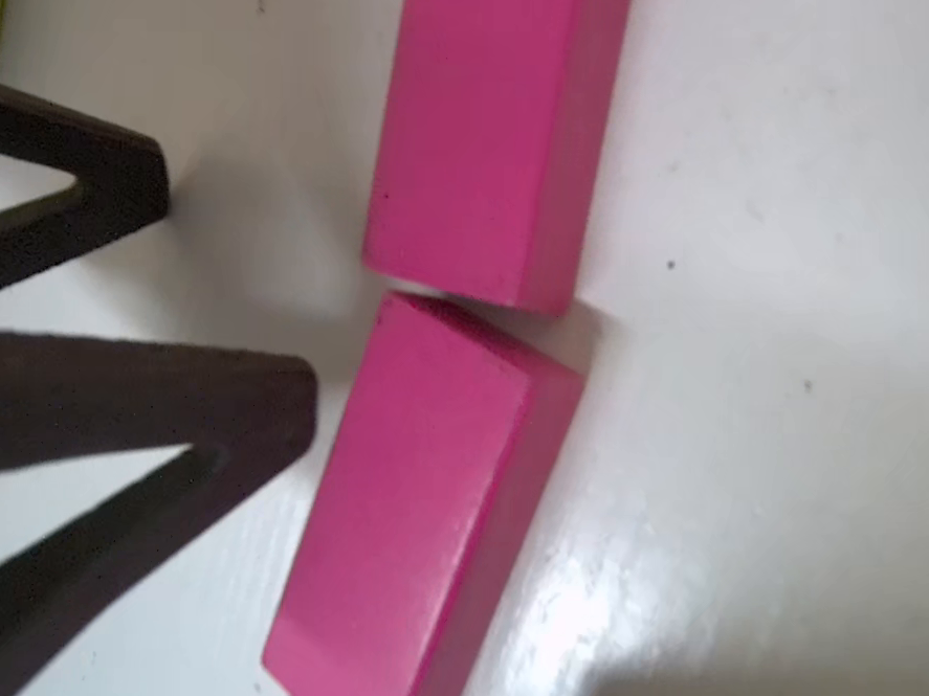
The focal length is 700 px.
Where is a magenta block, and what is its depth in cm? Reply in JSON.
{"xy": [461, 406], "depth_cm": 9.3}
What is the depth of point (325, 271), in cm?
12.5
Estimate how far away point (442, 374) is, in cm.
9.5
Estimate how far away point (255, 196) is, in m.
0.132
